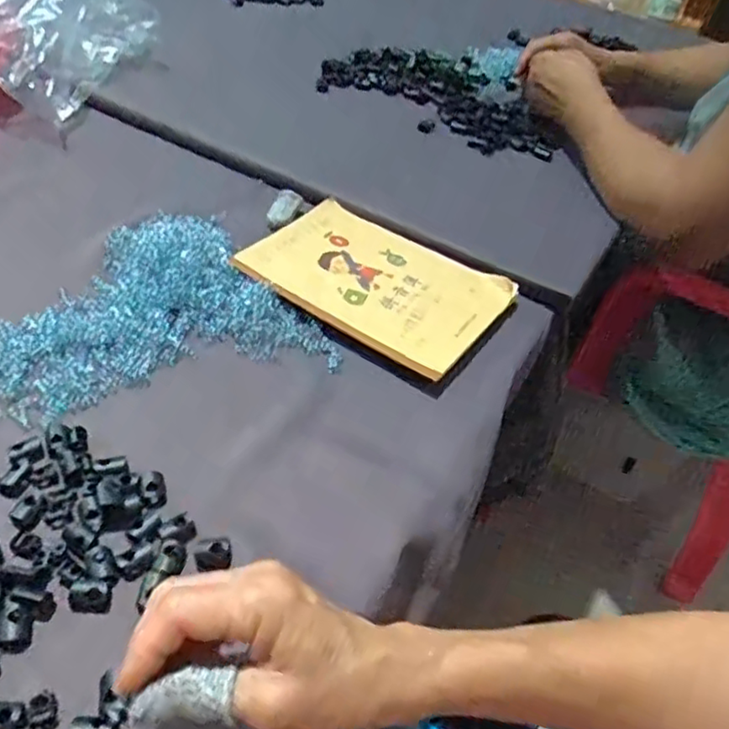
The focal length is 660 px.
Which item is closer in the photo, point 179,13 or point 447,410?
point 447,410

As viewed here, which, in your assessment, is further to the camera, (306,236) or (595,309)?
(595,309)

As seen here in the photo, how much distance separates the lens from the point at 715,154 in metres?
0.651

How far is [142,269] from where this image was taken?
1.741 feet

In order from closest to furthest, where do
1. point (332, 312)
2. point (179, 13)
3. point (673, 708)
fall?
point (673, 708) < point (332, 312) < point (179, 13)

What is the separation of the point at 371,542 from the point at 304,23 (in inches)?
37.11

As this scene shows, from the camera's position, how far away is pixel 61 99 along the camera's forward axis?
0.741 metres

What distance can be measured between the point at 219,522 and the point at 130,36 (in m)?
0.673

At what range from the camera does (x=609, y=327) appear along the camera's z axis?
80.9 cm

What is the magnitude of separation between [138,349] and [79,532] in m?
0.150

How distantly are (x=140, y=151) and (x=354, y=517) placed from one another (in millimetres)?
499

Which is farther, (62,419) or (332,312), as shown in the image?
(332,312)

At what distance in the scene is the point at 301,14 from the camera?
1.099 m

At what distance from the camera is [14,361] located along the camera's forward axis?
0.467 m

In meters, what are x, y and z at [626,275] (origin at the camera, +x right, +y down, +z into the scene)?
(0.295, -0.100, 0.741)

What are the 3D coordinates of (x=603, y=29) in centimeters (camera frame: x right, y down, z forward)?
(40.1, -56.1, 110.4)

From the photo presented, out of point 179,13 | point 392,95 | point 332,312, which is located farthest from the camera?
point 179,13

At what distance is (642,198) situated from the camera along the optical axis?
76.9 cm

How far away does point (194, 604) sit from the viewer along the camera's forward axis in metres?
0.272

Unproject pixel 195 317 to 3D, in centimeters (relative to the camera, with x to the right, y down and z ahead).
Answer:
(-13.4, -3.8, 52.1)

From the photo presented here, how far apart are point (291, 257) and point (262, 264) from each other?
26mm

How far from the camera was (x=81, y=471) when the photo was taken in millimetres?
409

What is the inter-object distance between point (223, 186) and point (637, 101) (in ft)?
1.836
